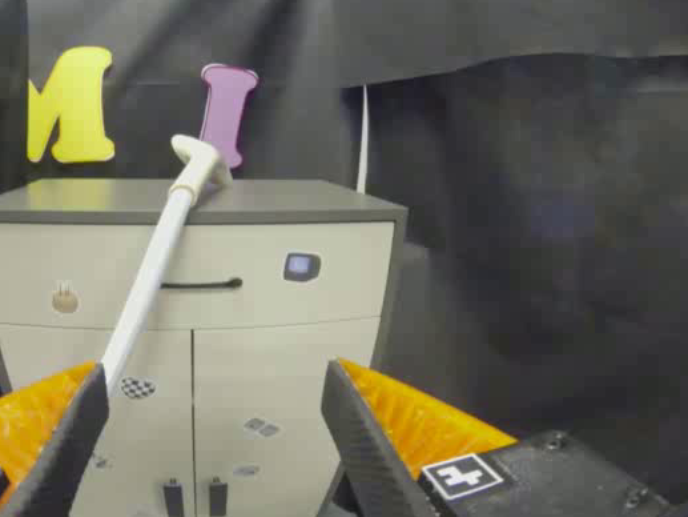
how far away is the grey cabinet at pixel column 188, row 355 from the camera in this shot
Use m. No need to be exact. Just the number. 0.50
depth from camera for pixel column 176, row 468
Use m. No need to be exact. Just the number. 0.56
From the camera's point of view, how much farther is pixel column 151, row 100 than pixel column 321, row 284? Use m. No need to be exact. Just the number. 0.35
